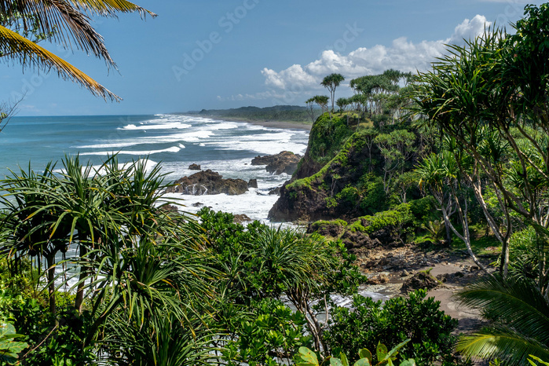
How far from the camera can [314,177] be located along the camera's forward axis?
29.6m

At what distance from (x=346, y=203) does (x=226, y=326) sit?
2293cm

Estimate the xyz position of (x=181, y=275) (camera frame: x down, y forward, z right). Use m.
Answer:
(0.99, 4.63, -1.00)

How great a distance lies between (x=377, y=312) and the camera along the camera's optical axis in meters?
5.44

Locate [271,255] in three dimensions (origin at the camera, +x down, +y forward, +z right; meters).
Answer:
(1.08, 6.48, -0.05)

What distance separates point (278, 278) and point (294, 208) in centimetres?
2180

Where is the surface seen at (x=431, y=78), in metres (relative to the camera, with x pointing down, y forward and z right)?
(-1.84, 7.82, 2.75)

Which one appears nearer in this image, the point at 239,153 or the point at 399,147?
the point at 399,147

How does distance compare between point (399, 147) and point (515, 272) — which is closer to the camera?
point (515, 272)

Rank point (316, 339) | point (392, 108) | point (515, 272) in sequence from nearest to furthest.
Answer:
point (316, 339), point (515, 272), point (392, 108)

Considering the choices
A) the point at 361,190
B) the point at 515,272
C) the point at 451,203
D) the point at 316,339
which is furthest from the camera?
the point at 361,190

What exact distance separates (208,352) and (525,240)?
10.1 metres

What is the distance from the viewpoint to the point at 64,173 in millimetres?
4730

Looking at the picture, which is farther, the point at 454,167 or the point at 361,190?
the point at 361,190

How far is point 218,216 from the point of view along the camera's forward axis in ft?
24.3

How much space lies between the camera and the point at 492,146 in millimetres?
8816

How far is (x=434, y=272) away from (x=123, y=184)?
14871 millimetres

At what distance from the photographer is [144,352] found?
14.7 ft

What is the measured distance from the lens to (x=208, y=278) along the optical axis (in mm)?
5109

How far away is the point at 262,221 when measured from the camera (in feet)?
90.5

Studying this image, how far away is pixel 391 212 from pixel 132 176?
1931cm

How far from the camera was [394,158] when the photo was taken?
26522 mm

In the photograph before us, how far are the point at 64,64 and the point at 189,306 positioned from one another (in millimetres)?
2854
